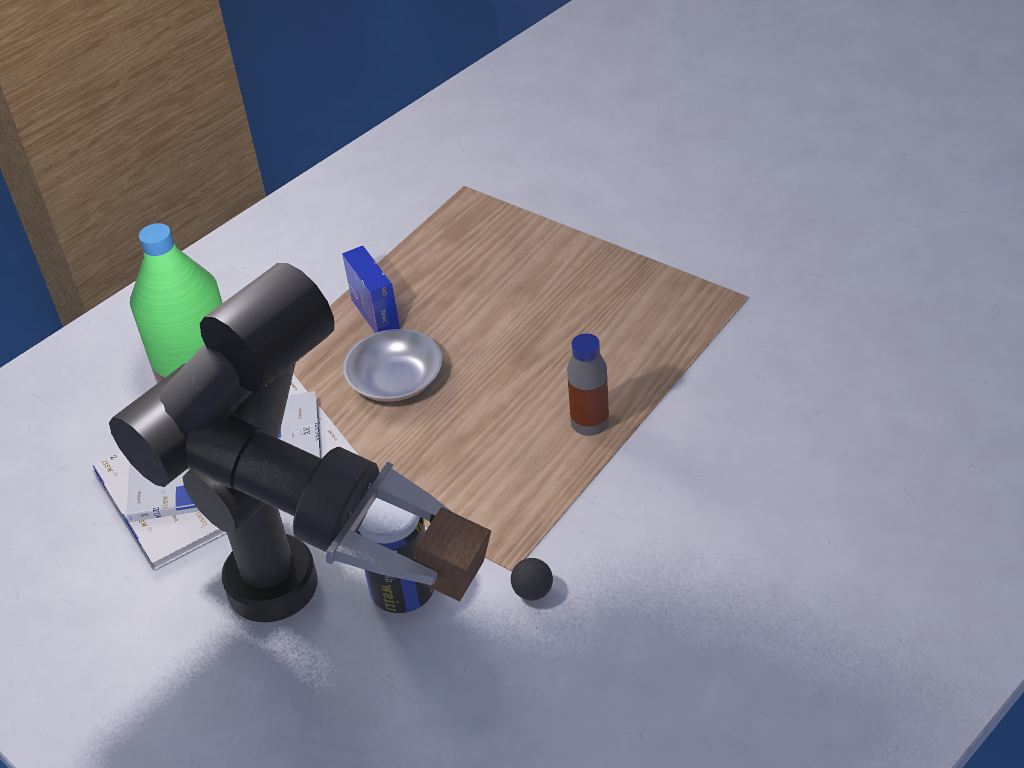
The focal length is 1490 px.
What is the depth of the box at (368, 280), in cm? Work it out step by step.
True span ≈ 10.8 cm
Endpoints: (362, 245), (379, 331)
Span in the image = √((379 − 362)² + (331 − 245)²) = 88 px
Distance from the camera = focal length × true span ÷ span in the image = 1490 × 10.8 ÷ 88 = 182.9 cm
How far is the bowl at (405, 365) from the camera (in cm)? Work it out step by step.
True span ≈ 11.2 cm
Endpoints: (344, 365), (440, 365)
Span in the image = 440 − 344 = 96 px
Distance from the camera = focal length × true span ÷ span in the image = 1490 × 11.2 ÷ 96 = 173.8 cm
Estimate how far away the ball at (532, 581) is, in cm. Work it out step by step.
True span ≈ 4.2 cm
Endpoints: (532, 558), (532, 600)
Span in the image = 600 − 558 = 42 px
Distance from the camera = focal length × true span ÷ span in the image = 1490 × 4.2 ÷ 42 = 149.0 cm
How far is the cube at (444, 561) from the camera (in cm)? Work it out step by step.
True span ≈ 6.2 cm
Endpoints: (432, 588), (466, 519)
Span in the image = √((466 − 432)² + (588 − 519)²) = 77 px
Distance from the camera = focal length × true span ÷ span in the image = 1490 × 6.2 ÷ 77 = 120.0 cm
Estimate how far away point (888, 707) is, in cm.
139.0
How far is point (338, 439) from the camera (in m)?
1.67
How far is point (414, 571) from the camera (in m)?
1.18
